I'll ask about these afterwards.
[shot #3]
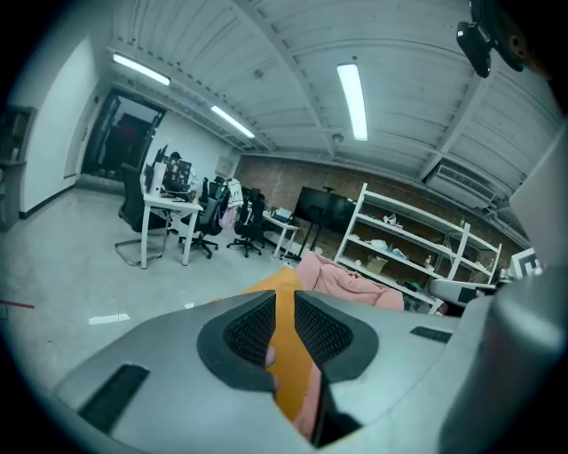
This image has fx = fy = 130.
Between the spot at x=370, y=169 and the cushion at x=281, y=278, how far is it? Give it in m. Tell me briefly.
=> Close to 3.12 m.
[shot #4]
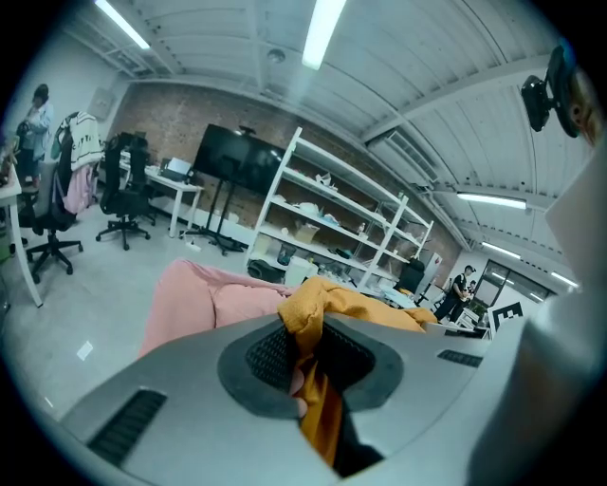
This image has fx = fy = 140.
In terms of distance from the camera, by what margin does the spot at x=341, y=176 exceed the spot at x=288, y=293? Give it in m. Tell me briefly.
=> About 1.95 m.
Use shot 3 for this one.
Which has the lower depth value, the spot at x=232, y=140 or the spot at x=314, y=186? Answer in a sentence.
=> That's the spot at x=314, y=186.
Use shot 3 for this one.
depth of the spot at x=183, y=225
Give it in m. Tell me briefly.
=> 2.38 m from the camera.
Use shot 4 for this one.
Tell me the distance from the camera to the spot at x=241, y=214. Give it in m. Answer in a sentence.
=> The spot at x=241, y=214 sits about 2.34 m away.
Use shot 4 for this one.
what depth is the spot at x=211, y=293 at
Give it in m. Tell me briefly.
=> Close to 0.28 m.
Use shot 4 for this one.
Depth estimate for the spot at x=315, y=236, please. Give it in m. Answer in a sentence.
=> It's about 2.67 m away.
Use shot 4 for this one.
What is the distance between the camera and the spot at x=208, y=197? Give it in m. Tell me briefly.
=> About 2.12 m.
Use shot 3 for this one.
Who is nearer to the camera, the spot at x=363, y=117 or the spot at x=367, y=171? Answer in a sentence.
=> I'd say the spot at x=363, y=117.
